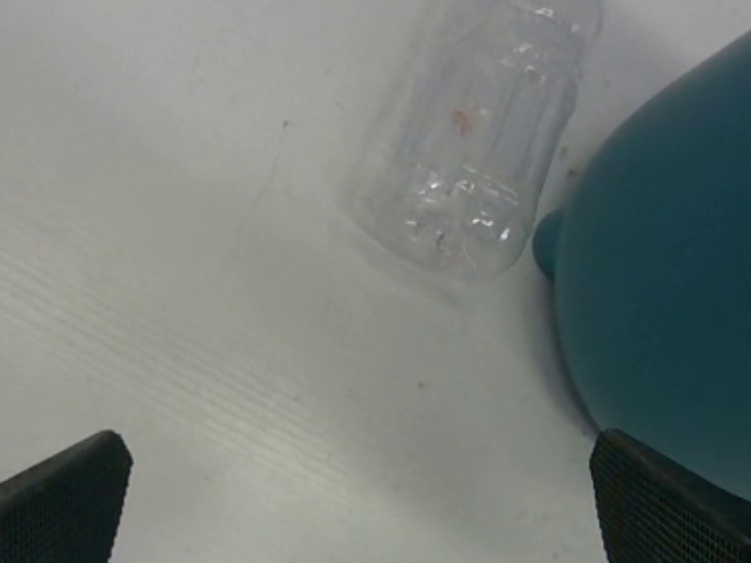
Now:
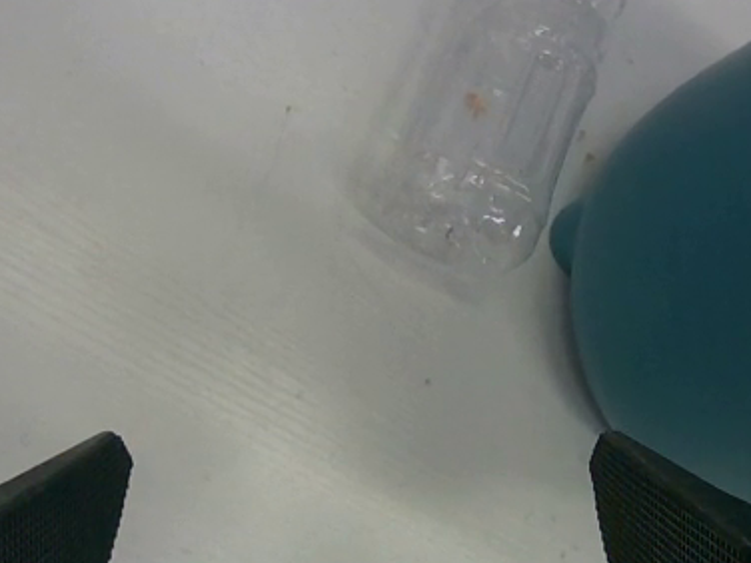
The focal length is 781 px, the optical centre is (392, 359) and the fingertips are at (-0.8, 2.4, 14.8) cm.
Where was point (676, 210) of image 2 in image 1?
[654, 209]
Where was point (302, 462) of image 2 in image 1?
[300, 463]
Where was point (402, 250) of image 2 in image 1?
[395, 258]
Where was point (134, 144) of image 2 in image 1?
[138, 157]
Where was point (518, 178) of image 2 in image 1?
[506, 183]
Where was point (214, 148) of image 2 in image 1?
[214, 161]
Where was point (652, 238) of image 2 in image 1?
[632, 237]
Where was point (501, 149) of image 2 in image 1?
[488, 161]
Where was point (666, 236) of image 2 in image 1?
[646, 234]
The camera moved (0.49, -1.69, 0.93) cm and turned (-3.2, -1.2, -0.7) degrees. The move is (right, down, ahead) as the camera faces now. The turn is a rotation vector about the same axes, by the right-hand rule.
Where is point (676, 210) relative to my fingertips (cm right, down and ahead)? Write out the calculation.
In image 1: (654, 209)
Lens distortion: small
Without the rotation = (654, 209) rotated by (3.2, 1.2, 0.7) degrees = (678, 165)
Disparity in y = 165 − 210 = -45 px
Pixels from centre = 165 − 359 = -194 px
Depth = (focal length × move down − pixels from centre × move ahead) / disparity = (781 × (-1.69) − (-194) × 0.93) / (-45) = (-1319.89 − (-180.42)) / (-45) = -1139.47 / (-45) = 25.3 cm
Right of the camera = (x − centre x) × depth / focal length = (676 − 392) × 25.3 / 781 = 9.2 cm
Down from the camera = (y − centre y) × depth / focal length = (210 − 359) × 25.3 / 781 = -4.8 cm
Offset = (right, down, depth) − fingertips = (9.2, -4.8, 25.3) − (-0.8, 2.4, 14.8) = (10.0, -7.2, 10.5) cm
Is that point where the fingertips would close? no
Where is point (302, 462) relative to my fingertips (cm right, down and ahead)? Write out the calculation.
In image 1: (300, 463)
Lens distortion: small
Without the rotation = (300, 463) rotated by (3.2, 1.2, 0.7) degrees = (316, 418)
Disparity in y = 418 − 462 = -44 px
Pixels from centre = 418 − 359 = 59 px
Depth = (focal length × move down − pixels from centre × move ahead) / disparity = (781 × (-1.69) − 59 × 0.93) / (-44) = (-1319.89 − 54.87) / (-44) = -1374.76 / (-44) = 31.2 cm
Right of the camera = (x − centre x) × depth / focal length = (302 − 392) × 31.2 / 781 = -3.6 cm
Down from the camera = (y − centre y) × depth / focal length = (462 − 359) × 31.2 / 781 = 4.1 cm
Offset = (right, down, depth) − fingertips = (-3.6, 4.1, 31.2) − (-0.8, 2.4, 14.8) = (-2.8, 1.7, 16.4) cm
Is that point where the fingertips would close? no
